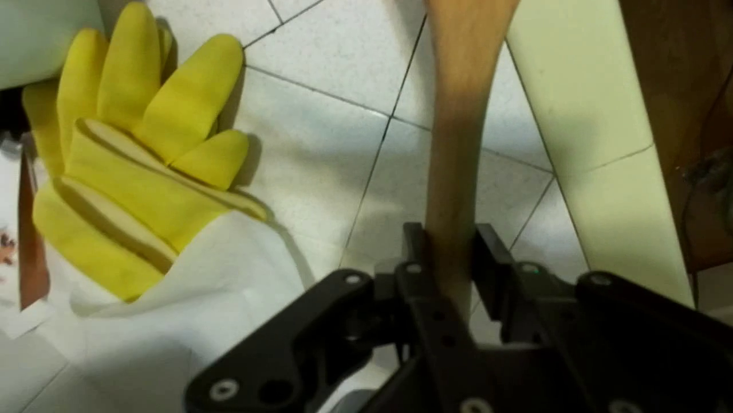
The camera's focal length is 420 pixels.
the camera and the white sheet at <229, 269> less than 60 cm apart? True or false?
True.
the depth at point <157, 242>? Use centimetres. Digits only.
30.0
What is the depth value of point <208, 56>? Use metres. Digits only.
0.238
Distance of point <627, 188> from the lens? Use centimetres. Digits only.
25.1
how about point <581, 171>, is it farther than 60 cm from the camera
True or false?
False.
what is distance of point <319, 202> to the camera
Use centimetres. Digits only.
29.7
